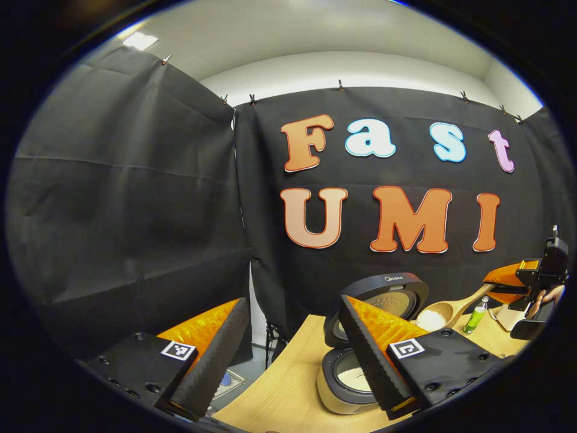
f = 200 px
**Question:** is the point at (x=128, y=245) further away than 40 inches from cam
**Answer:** No.

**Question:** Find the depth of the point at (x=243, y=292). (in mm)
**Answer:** 921 millimetres.

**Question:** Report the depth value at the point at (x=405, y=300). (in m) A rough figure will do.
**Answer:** 0.32 metres.

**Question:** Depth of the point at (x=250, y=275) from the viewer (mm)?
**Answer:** 1042 millimetres.

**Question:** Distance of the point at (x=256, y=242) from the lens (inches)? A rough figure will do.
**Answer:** 40 inches.

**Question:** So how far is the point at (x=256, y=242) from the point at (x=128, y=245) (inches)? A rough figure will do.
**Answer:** 27 inches.

